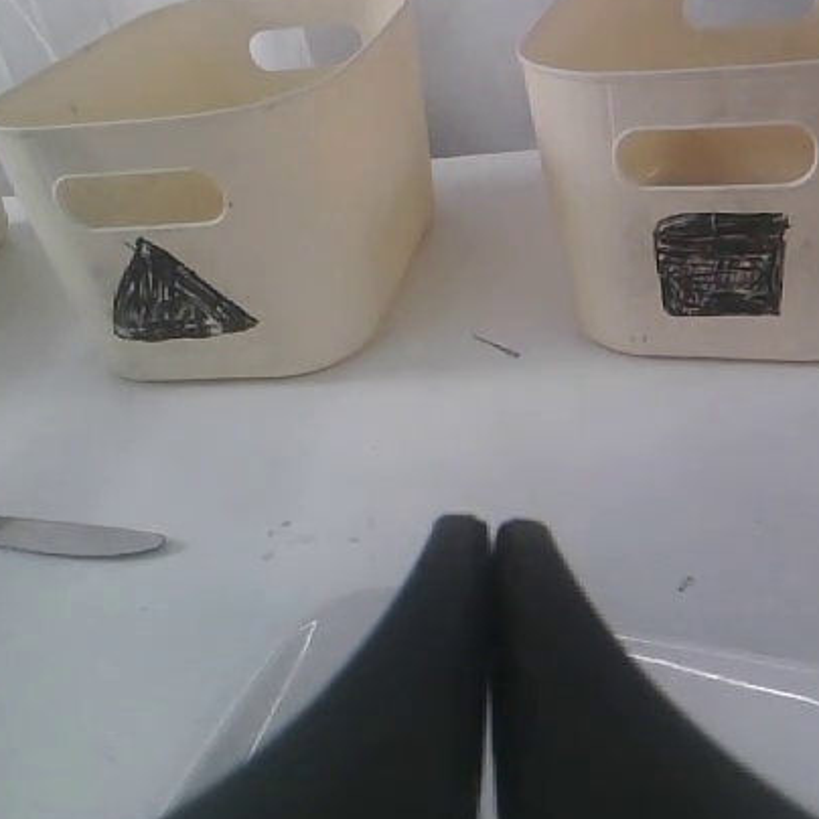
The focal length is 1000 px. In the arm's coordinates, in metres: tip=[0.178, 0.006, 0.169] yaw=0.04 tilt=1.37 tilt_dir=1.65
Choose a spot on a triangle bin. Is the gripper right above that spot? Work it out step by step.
Triangle bin: pixel (313, 278)
Spot straight below the gripper: below the image
Error right in the image: about -0.116 m
Error up in the image: about 0.369 m
Image right, in the arm's axes = (cos(yaw), sin(yaw)) = (cos(0.04), sin(0.04)) = (0.999, 0.040)
Image up, in the arm's axes = (-sin(yaw), cos(yaw)) = (-0.040, 0.999)
Move = error right * image right + error up * image up = -0.116 * (0.999, 0.040) + 0.369 * (-0.040, 0.999) = (-0.131, 0.364) m
New position = tip + move = (0.178, 0.006) + (-0.131, 0.364) = (0.047, 0.370) m
Length of the move = sqrt((-0.131)^2 + 0.364^2) = 0.387 m
Lined up (within 0.02 m)? 0.387 >= 0.02, so no
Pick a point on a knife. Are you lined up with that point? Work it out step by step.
Knife: pixel (15, 530)
Spot straight below the gripper: below the image
Error right in the image: about -0.266 m
Error up in the image: about 0.277 m
Image right, in the arm's axes = (cos(yaw), sin(yaw)) = (cos(0.04), sin(0.04)) = (0.999, 0.040)
Image up, in the arm's axes = (-sin(yaw), cos(yaw)) = (-0.040, 0.999)
Move = error right * image right + error up * image up = -0.266 * (0.999, 0.040) + 0.277 * (-0.040, 0.999) = (-0.277, 0.266) m
New position = tip + move = (0.178, 0.006) + (-0.277, 0.266) = (-0.099, 0.272) m
Length of the move = sqrt((-0.277)^2 + 0.266^2) = 0.384 m
Lined up (within 0.02 m)? 0.384 >= 0.02, so no
